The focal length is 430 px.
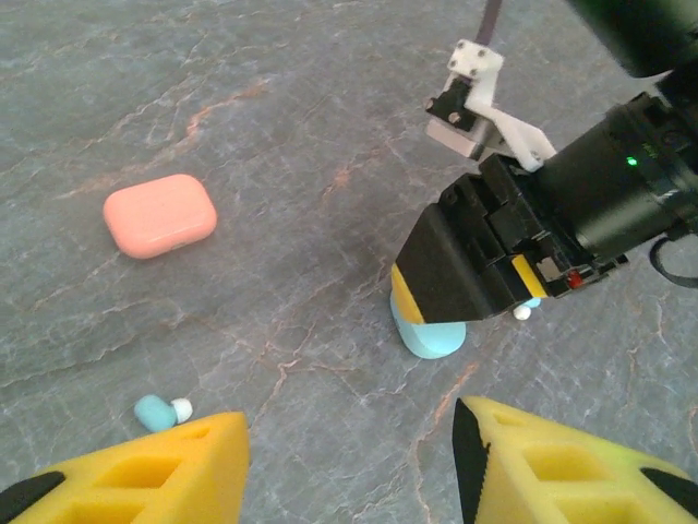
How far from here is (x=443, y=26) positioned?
0.469 m

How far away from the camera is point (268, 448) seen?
234 mm

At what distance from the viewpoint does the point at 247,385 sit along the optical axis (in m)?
0.244

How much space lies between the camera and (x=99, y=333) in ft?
0.756

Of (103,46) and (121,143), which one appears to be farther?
(103,46)

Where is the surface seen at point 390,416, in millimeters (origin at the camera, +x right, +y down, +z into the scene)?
(29, 94, 263)

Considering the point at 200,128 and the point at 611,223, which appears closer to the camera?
the point at 611,223

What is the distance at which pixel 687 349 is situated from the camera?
0.376m

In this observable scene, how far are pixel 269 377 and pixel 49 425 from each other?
0.110 metres

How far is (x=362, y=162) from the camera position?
0.344 metres

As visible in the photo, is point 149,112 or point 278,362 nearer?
point 278,362

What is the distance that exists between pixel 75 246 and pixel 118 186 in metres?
0.047

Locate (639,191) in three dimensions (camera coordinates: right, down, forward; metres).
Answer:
(0.118, -0.029, 0.170)

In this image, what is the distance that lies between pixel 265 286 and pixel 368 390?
9.1 cm

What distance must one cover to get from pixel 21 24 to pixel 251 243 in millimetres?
224

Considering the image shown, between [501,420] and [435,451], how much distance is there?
0.207m

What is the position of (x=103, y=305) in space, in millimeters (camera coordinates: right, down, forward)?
(-134, 23, 237)

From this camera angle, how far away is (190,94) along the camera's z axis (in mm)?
318

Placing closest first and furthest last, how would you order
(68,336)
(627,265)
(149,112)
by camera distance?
(68,336) < (149,112) < (627,265)

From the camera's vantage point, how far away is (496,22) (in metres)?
0.512

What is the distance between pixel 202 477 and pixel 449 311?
155 millimetres

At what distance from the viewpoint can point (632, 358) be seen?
0.350 meters

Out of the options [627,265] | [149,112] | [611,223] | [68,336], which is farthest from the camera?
[627,265]
